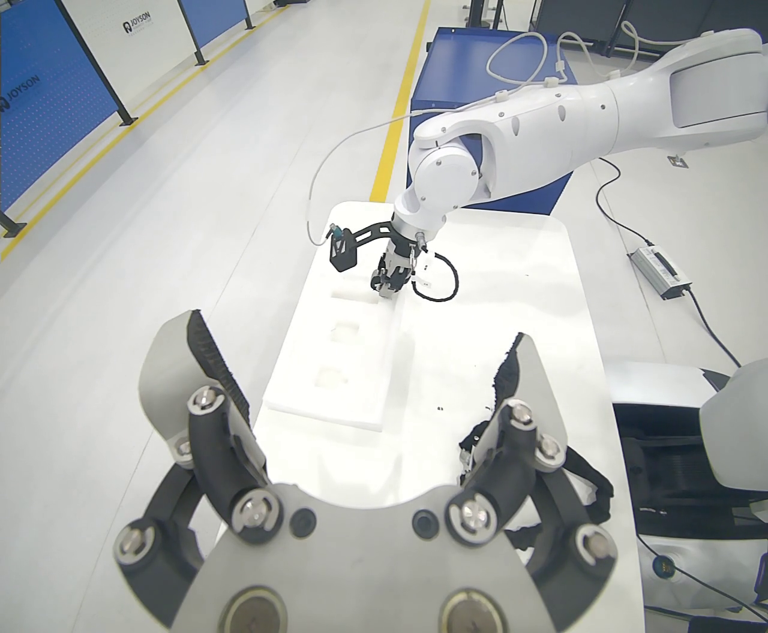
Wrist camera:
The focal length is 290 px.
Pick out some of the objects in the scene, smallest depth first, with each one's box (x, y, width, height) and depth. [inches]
white foam tray: [263, 240, 140, 191]; 20.0 in
silver power adapter: [629, 245, 62, 55]; 49.0 in

